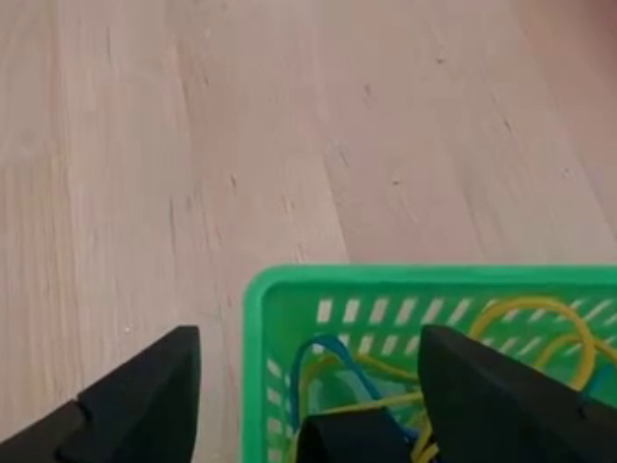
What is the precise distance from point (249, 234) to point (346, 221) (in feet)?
0.111

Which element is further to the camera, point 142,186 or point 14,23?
point 14,23

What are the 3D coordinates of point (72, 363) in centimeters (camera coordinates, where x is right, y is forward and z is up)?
(-7.6, 17.6, -4.3)

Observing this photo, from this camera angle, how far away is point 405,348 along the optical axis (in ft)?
0.558

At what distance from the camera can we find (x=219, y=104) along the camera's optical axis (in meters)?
0.218

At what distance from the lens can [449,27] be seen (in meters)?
0.237

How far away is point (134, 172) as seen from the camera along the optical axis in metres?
0.205

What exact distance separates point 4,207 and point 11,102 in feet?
0.149

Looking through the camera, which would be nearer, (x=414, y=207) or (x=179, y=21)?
(x=414, y=207)

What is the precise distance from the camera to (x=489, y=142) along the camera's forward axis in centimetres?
21.6

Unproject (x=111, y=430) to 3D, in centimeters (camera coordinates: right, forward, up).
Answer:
(-2.3, 6.3, -2.3)

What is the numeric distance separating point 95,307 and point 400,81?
0.462ft

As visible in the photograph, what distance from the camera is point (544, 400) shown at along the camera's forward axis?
0.075m

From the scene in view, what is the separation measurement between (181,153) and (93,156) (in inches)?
1.28

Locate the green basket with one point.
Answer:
[442,314]

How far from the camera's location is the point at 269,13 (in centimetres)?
23.7

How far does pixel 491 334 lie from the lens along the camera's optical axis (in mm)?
162

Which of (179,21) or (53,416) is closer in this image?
(53,416)
